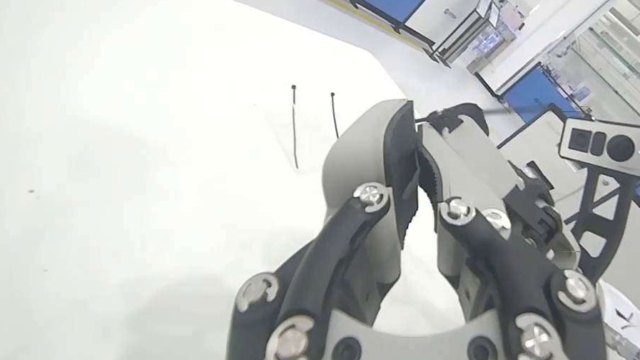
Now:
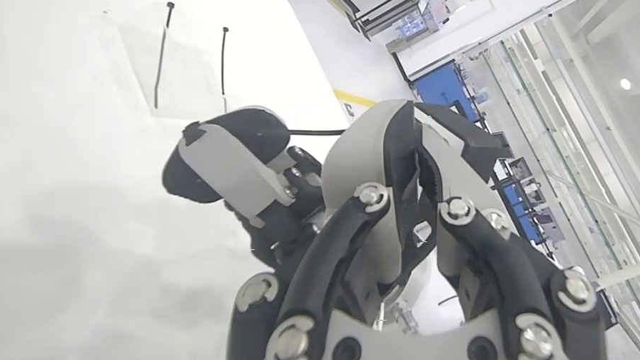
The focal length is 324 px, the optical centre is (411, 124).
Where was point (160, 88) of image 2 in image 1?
[297, 153]
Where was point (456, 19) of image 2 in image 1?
[533, 21]
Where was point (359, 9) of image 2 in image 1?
[434, 42]
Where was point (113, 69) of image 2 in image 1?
[265, 145]
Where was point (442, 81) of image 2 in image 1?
[532, 87]
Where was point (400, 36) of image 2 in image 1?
[478, 54]
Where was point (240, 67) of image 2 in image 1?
[349, 122]
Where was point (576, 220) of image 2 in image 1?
out of view
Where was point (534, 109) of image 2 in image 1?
out of view
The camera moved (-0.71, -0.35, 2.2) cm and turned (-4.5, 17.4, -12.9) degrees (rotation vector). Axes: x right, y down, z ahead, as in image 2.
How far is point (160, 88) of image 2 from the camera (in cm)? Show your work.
Match in image 1: (297, 153)
Lens distortion: small
Corrected for the turn = (297, 153) rotated by (4.5, -17.4, 12.9) degrees = (168, 87)
Parallax in x = 168 - 160 = 8 px, too small to triangulate
Estimated depth ~ 29.9 cm
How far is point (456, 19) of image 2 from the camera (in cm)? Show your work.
Match in image 1: (533, 21)
Lens distortion: small
Corrected for the turn = (533, 21) rotated by (4.5, -17.4, 12.9) degrees = (453, 19)
Parallax in x = 453 - 456 = -3 px, too small to triangulate
Estimated depth ~ 330.3 cm
